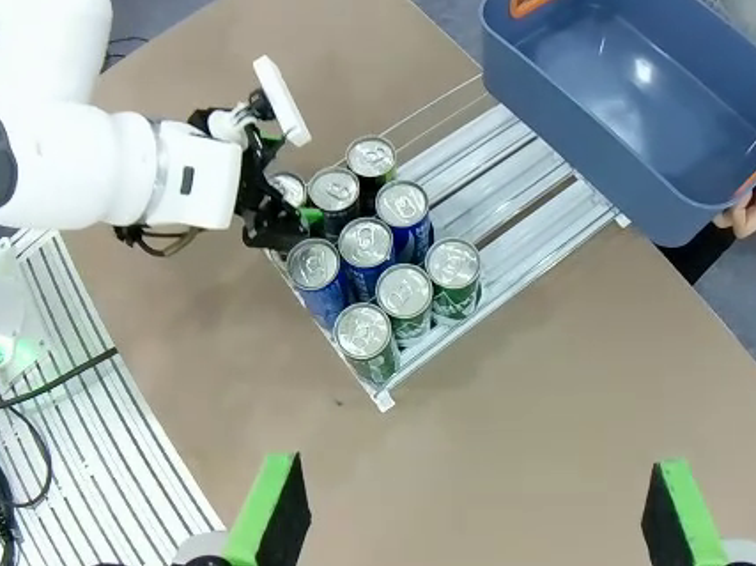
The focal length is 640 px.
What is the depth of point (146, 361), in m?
0.691
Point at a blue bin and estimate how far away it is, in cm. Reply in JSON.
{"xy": [620, 68], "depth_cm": 62.3}
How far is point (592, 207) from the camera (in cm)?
75.8
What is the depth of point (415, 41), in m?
0.841
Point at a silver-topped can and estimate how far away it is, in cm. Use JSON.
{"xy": [362, 333], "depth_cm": 56.4}
